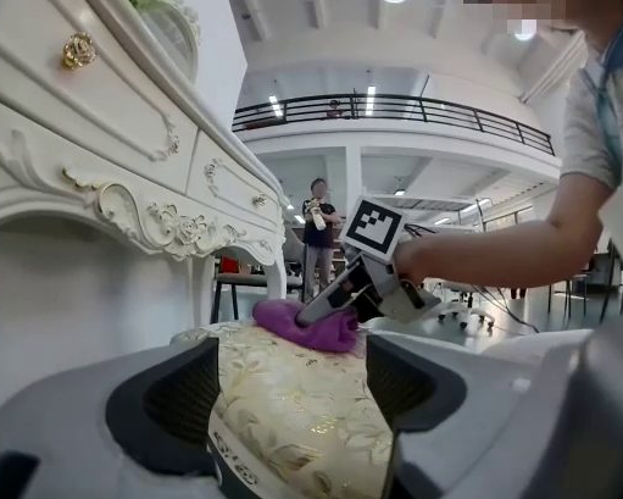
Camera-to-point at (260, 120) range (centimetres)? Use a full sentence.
From where the picture was taken, the point at (260, 120) is about 307.3 cm away.

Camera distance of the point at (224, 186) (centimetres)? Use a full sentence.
The estimated depth of the point at (224, 186) from the camera is 31.8 cm.

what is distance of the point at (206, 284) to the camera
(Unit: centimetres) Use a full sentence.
The point at (206, 284) sits 72.6 cm from the camera.

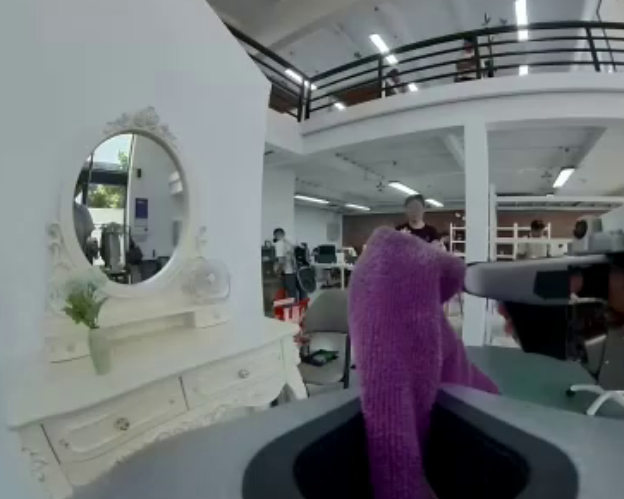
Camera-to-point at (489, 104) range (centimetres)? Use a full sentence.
From where the picture was taken, the point at (489, 104) is about 199.1 cm away.

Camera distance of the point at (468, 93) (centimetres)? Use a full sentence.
The estimated depth of the point at (468, 93) from the camera is 208.0 cm.

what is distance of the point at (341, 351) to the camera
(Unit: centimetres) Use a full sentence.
The point at (341, 351) sits 151.0 cm from the camera.

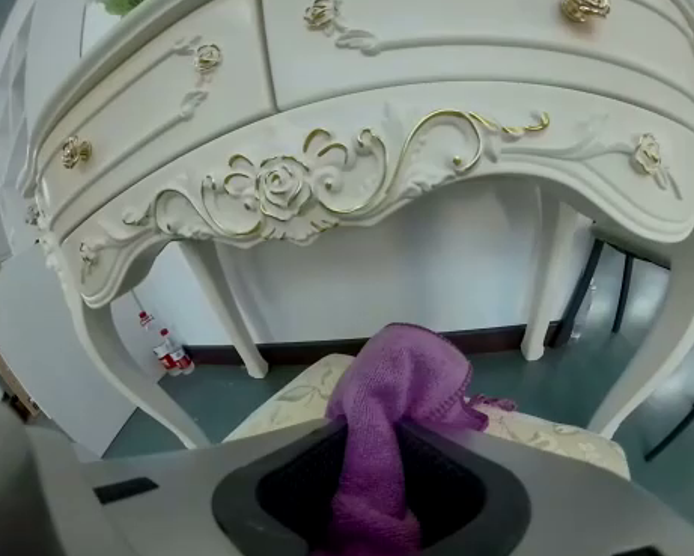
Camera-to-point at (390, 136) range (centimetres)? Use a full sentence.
From where the picture was taken, the point at (390, 136) is about 12.4 cm away.

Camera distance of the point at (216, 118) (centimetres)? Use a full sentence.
The estimated depth of the point at (216, 118) from the camera is 14.0 cm.

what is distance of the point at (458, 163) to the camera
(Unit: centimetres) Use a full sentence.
The point at (458, 163) sits 11.9 cm from the camera.

